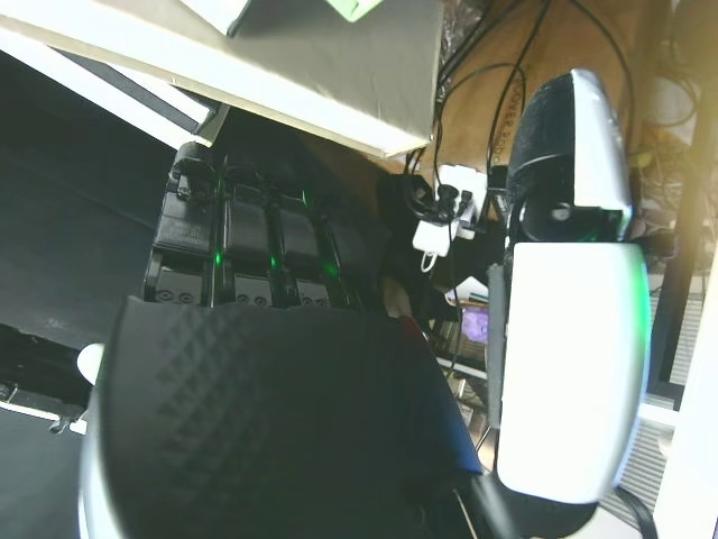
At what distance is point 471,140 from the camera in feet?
2.101

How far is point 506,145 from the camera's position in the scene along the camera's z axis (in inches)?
23.48

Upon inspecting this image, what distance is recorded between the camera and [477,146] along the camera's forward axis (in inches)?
24.89
